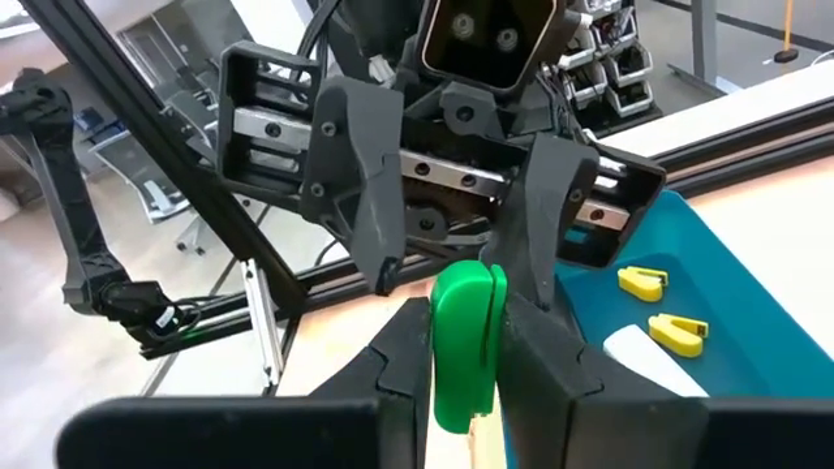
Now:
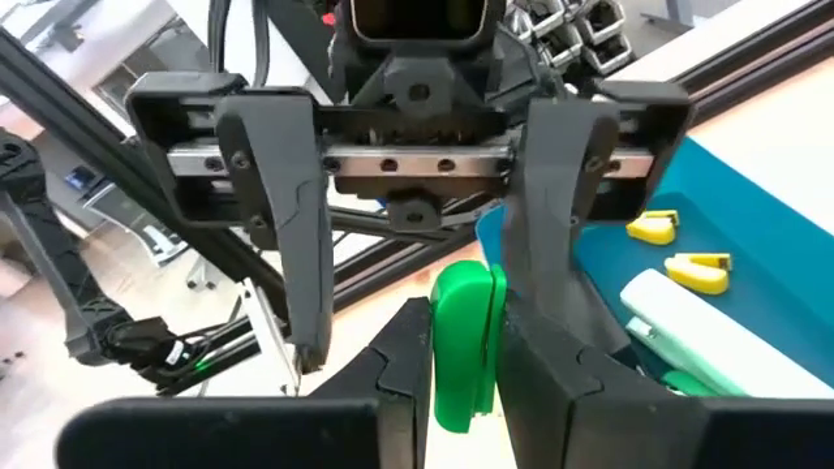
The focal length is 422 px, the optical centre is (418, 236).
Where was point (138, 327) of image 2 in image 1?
[133, 288]
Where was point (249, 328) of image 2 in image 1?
[241, 306]
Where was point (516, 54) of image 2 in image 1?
[542, 102]
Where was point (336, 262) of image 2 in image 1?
[337, 258]
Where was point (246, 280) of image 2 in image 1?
[250, 261]
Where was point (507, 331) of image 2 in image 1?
on the gripper
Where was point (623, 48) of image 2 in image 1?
[645, 96]
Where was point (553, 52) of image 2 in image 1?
[577, 86]
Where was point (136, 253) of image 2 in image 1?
[131, 205]
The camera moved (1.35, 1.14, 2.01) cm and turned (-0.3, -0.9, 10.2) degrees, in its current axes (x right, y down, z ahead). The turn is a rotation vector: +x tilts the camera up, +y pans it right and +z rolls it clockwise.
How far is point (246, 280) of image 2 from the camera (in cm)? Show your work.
Same point in image 1: (250, 261)
Lens distortion: small
Without the rotation = (250, 261) rotated by (0.3, 0.9, -10.2) degrees = (264, 287)
Parallax in x = 264 − 246 = 18 px
Pixels from centre = 264 − 418 = -154 px
Depth = (focal length × move right − pixels from centre × move ahead) ÷ parallax = (422 × 1.35 − (-154) × 2.01) ÷ 18 = (569.7 − (-309.54)) ÷ 18 = 879.24 ÷ 18 = 48.8 cm
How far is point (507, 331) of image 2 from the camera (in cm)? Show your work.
Same point in image 1: it moves with the camera, so can't triangulate
Depth ≈ 8.4 cm
